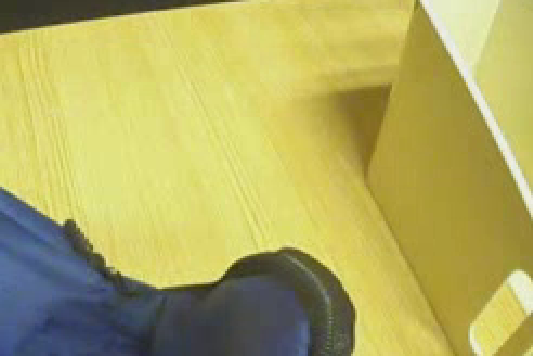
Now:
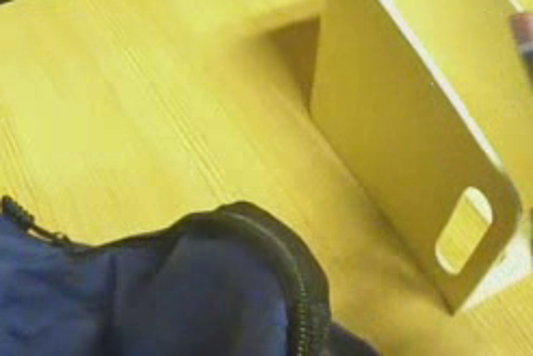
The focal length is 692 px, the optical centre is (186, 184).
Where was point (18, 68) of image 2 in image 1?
[85, 85]
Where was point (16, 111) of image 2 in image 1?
[72, 130]
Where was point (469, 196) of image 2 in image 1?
[513, 280]
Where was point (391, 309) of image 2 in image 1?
out of view
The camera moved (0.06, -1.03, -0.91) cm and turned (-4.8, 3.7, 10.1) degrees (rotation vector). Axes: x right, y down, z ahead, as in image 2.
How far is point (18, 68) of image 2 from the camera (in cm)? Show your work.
Match in image 1: (85, 85)
Lens distortion: too large to triangulate
Depth ≈ 58.0 cm
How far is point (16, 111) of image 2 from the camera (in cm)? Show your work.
Match in image 1: (72, 130)
Lens distortion: too large to triangulate
Depth ≈ 55.1 cm
